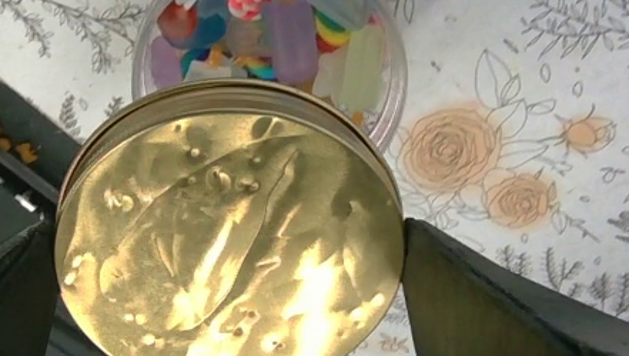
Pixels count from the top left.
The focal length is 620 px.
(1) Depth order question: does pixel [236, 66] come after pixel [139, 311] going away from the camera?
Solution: Yes.
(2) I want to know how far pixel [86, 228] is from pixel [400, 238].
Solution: 70mm.
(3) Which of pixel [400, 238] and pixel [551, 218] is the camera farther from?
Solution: Pixel [551, 218].
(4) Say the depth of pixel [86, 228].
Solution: 130mm.
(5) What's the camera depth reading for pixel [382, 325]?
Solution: 314mm.
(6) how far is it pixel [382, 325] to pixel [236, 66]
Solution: 165mm.
